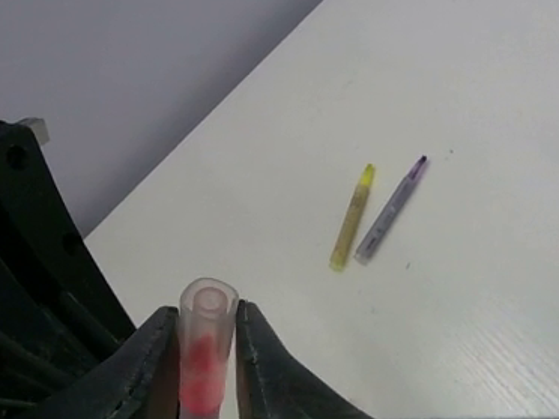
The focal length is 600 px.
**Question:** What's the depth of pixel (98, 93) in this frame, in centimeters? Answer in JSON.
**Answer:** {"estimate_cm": 71.7}

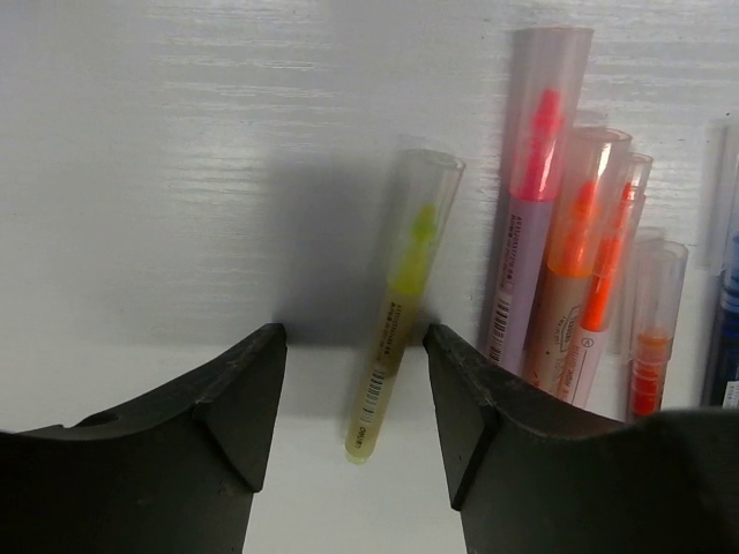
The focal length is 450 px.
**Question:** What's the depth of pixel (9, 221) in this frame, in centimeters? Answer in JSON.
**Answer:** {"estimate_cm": 13.0}

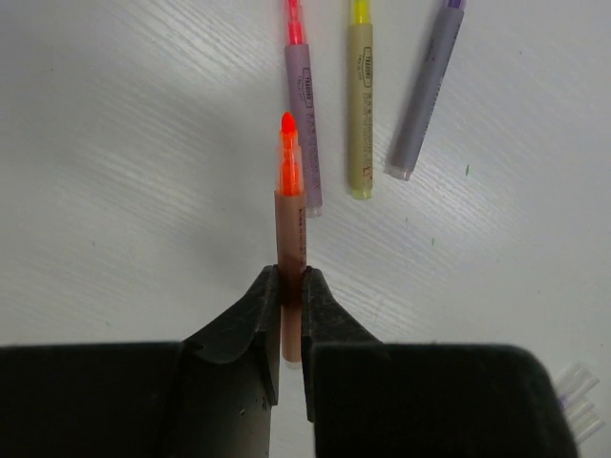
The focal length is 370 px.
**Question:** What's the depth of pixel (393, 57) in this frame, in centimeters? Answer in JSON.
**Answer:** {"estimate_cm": 17.6}

